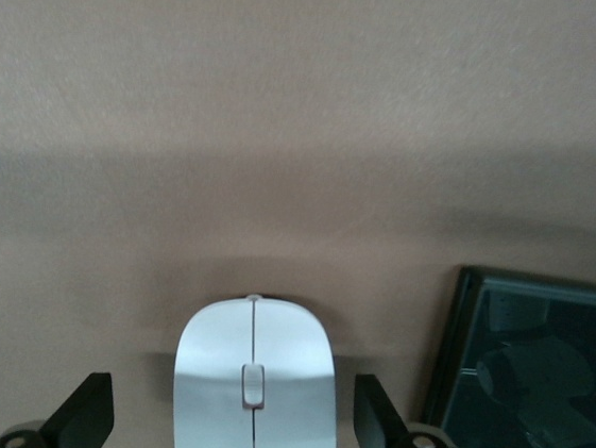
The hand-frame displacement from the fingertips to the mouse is 9mm right, 14mm up and 27mm back.
